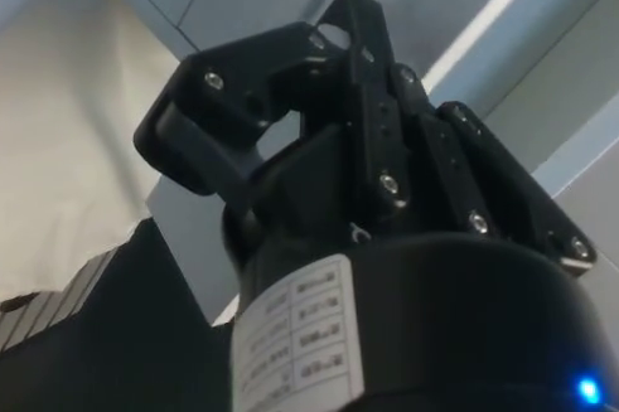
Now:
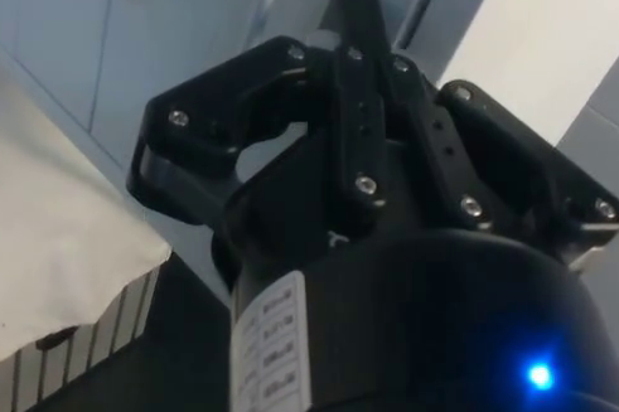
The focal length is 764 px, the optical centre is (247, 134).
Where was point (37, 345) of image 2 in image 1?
[1, 306]
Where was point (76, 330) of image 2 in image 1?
[35, 297]
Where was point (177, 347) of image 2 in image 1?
[112, 328]
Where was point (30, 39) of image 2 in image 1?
[206, 13]
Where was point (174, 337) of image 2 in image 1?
[111, 318]
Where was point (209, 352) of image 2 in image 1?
[145, 336]
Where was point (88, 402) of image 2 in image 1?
[19, 372]
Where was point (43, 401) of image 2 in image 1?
out of view
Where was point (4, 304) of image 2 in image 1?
[0, 258]
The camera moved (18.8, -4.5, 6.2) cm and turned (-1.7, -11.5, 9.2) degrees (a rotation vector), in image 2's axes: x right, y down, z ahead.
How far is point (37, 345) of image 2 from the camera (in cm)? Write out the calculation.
In image 1: (1, 306)
Lens distortion: small
With the camera's turn undone = (1, 306) rotated by (1.7, 11.5, -9.2) degrees = (189, 300)
Shift in x = 189 - 37 = 152 px
Pixels from centre = 189 - 247 = -58 px
Depth = (focal length * move right - pixels from centre * move ahead) / shift = (764 * 18.8 - (-58) * 6.2) / 152 = (14363.2 - (-359.6)) / 152 = 14722.8 / 152 = 96.9 cm
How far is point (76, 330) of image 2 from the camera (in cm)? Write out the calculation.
In image 1: (35, 297)
Lens distortion: small
With the camera's turn undone = (35, 297) rotated by (1.7, 11.5, -9.2) degrees = (219, 287)
Shift in x = 219 - 76 = 143 px
Pixels from centre = 219 - 247 = -28 px
Depth = (focal length * move right - pixels from centre * move ahead) / shift = (764 * 18.8 - (-28) * 6.2) / 143 = (14363.2 - (-173.6)) / 143 = 14536.8 / 143 = 101.7 cm
